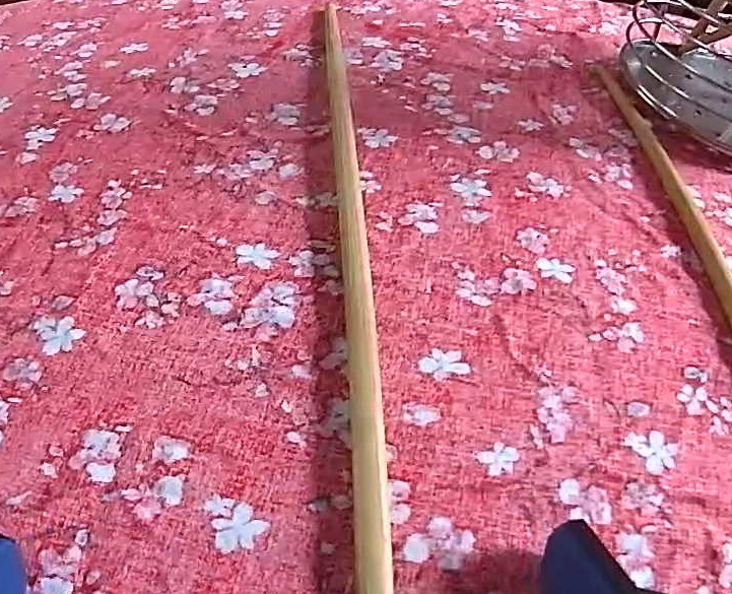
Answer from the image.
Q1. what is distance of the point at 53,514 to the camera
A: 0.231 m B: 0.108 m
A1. B

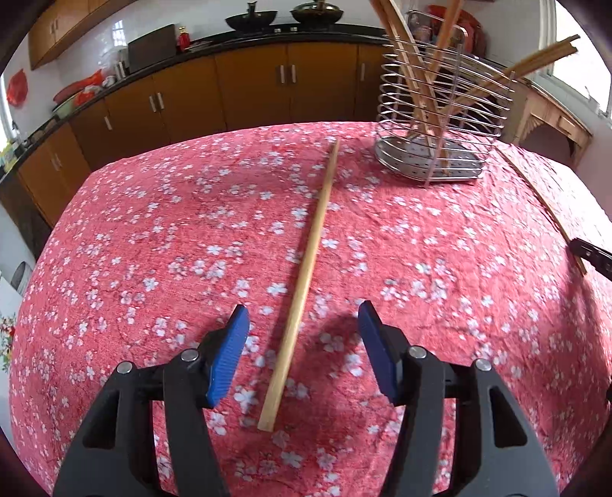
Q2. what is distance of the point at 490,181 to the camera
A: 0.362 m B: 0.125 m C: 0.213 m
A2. C

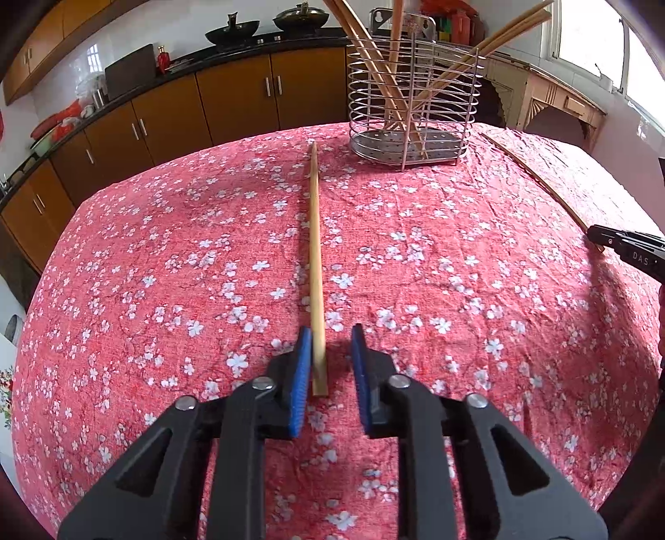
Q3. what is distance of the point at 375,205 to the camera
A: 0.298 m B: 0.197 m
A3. B

